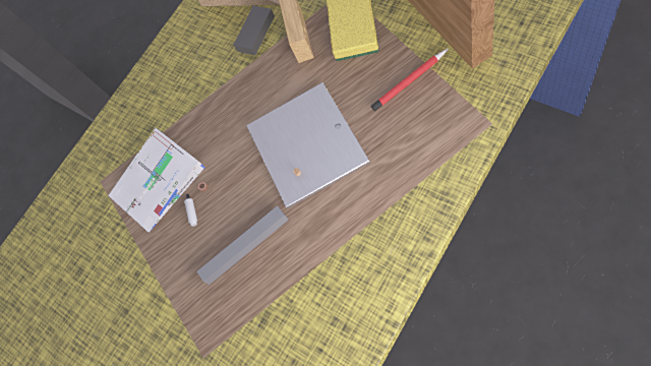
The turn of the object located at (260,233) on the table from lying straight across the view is 37°.
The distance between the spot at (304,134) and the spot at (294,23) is 7 in.
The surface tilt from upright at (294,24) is 89°.
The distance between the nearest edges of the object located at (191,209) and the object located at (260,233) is 3 in.
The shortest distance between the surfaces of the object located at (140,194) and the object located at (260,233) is 5 in.
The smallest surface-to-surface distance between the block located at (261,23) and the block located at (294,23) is 1 in.
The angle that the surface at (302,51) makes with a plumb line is 0°.
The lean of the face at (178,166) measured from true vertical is 80°.
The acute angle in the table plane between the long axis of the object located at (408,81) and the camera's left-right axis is 37°.
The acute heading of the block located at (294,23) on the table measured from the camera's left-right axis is 78°.
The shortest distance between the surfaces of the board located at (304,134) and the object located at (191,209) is 5 in.
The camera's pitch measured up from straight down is 26°.
